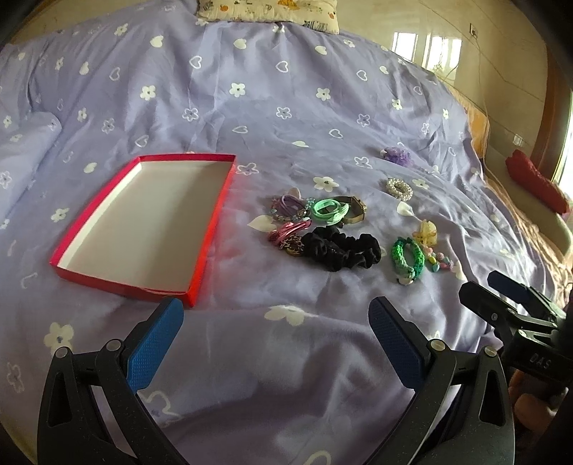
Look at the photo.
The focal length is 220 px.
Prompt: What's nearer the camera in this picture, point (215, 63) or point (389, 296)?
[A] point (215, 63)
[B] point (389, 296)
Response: [B] point (389, 296)

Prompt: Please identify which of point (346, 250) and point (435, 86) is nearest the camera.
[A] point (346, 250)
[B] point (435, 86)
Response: [A] point (346, 250)

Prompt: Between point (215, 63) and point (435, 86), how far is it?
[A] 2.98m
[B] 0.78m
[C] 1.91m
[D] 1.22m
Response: [B] 0.78m

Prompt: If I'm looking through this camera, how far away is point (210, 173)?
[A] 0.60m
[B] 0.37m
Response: [B] 0.37m

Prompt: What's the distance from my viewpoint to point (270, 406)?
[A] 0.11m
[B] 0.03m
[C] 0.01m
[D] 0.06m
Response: [A] 0.11m

